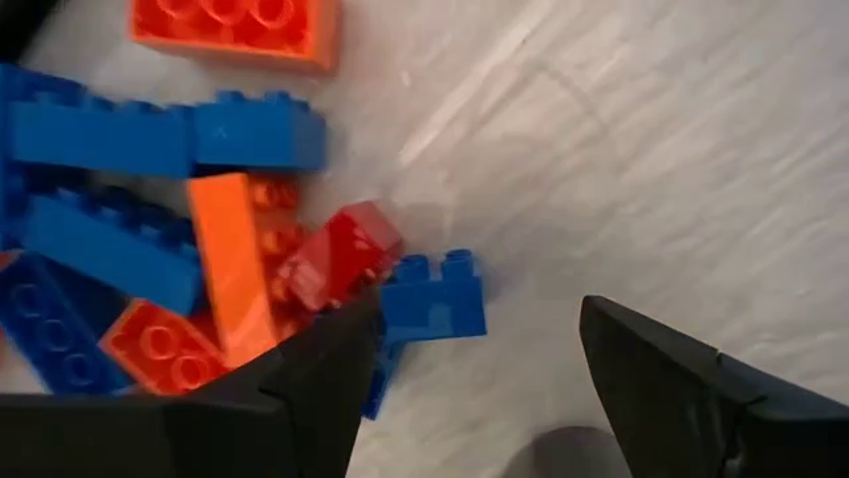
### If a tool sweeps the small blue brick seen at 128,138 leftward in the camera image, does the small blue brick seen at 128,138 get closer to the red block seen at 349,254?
No

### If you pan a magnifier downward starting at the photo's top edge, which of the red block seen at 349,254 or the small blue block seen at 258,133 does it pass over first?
The small blue block

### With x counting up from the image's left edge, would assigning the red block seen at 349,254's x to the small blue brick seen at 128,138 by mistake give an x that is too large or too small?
Too large

